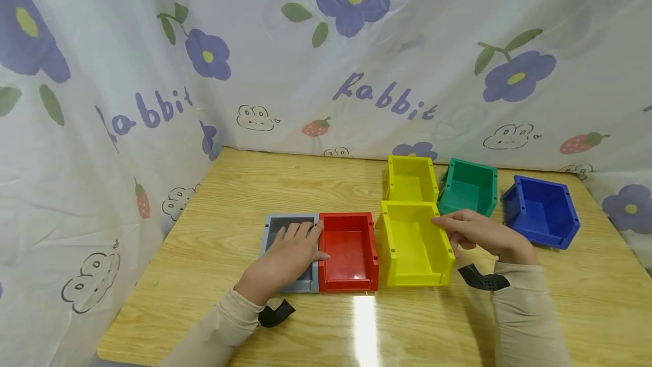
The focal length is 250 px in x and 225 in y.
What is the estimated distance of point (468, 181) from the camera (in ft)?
2.04

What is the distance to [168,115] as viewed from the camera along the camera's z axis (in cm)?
50.2

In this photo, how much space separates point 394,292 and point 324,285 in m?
0.14

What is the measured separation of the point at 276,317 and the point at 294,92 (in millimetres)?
473

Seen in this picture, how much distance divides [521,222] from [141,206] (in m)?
0.77

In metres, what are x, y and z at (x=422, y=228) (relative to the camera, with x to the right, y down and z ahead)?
(0.179, 0.101, 0.504)

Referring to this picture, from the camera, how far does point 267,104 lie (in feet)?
1.90

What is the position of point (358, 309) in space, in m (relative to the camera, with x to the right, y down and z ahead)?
(0.043, 0.253, 0.453)

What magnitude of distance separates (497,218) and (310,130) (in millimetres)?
495

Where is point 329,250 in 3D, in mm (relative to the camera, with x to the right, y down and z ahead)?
(-11, 158, 530)

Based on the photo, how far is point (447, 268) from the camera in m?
0.41

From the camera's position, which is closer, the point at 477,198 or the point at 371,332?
the point at 371,332

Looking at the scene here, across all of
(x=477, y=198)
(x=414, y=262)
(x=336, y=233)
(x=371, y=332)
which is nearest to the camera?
(x=371, y=332)

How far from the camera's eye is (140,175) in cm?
46.9

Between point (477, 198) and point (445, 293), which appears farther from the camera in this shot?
point (477, 198)

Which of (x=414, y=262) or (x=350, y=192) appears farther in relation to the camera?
(x=350, y=192)

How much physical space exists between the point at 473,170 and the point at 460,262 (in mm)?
242

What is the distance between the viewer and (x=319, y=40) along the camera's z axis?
1.452 ft

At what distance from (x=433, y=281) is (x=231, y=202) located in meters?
0.48

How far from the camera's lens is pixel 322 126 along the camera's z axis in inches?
24.33

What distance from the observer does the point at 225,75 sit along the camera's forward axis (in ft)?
1.73

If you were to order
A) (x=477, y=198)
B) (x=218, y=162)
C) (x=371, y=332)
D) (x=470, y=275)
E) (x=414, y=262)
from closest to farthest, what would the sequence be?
(x=470, y=275)
(x=371, y=332)
(x=414, y=262)
(x=477, y=198)
(x=218, y=162)

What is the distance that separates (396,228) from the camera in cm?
51.8
